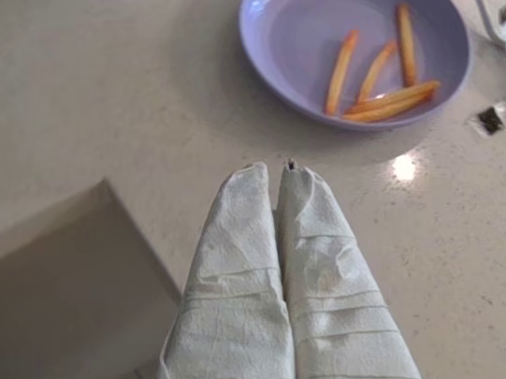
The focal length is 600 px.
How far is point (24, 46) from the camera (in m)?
0.496
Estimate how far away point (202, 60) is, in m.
0.505
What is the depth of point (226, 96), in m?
0.491
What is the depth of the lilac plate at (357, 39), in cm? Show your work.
True span ≈ 19.4 cm
Edge pixels: (242, 39), (468, 39)
Span in the image = 468 - 242 = 226 px
Depth = focal length · true span / span in the image = 600 · 19.4 / 226 = 51.5 cm
